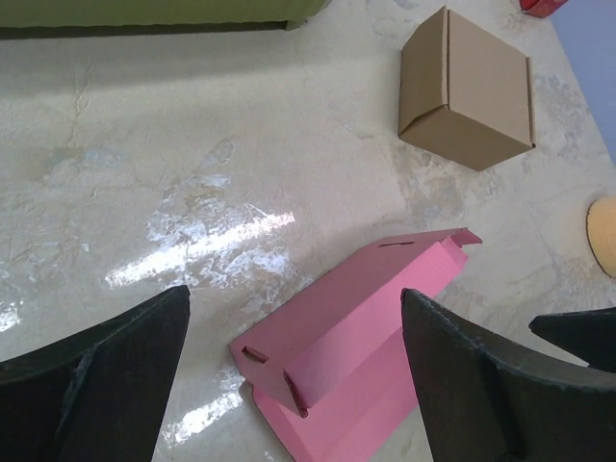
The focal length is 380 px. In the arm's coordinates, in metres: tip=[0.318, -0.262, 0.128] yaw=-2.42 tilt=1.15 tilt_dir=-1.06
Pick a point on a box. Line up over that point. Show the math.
Box: at (465, 81)
Where the gripper would land: (227, 312)
Offset right in the picture ≈ 0.174 m
Offset up in the picture ≈ 0.190 m
Picture right, in the arm's axes = (cos(yaw), sin(yaw)) = (cos(-2.42), sin(-2.42)) = (-0.751, -0.661)
Picture up, in the arm's axes = (-sin(yaw), cos(yaw)) = (0.661, -0.751)
Move = offset right * picture right + offset up * picture up = 0.174 * (-0.751, -0.661) + 0.190 * (0.661, -0.751) = (-0.005, -0.258) m
Target = tip + move = (0.318, -0.262) + (-0.005, -0.258) = (0.313, -0.520) m
Distance to move = sqrt((-0.005)^2 + (-0.258)^2) = 0.258 m
Lined up before the move (within 0.02 m)? 0.258 >= 0.02, so no
